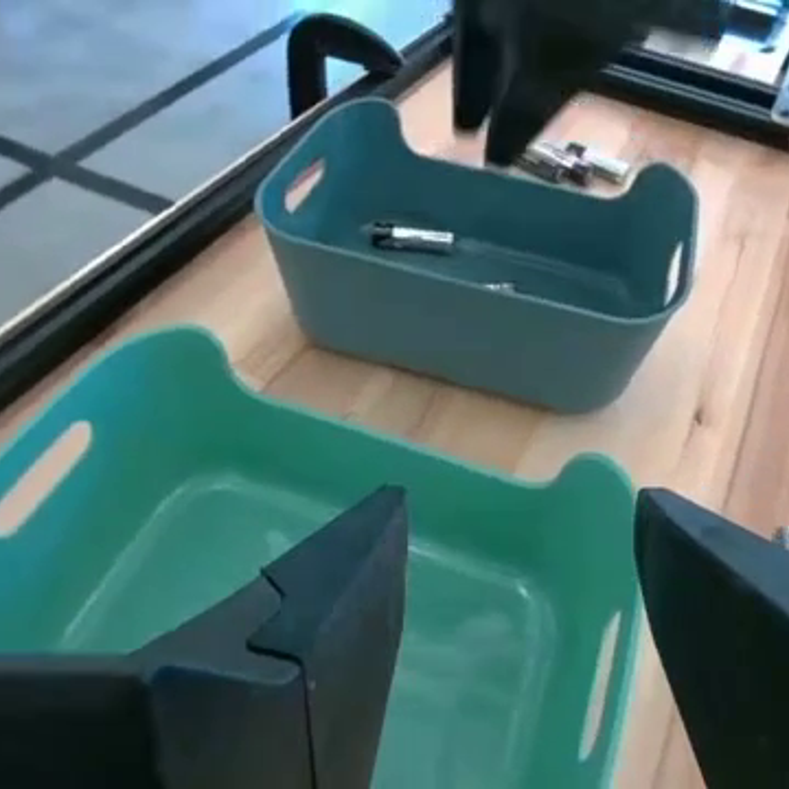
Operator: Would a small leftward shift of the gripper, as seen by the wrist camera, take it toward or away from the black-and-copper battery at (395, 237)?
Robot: Toward.
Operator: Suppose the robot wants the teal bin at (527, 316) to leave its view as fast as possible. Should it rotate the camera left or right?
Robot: Left.
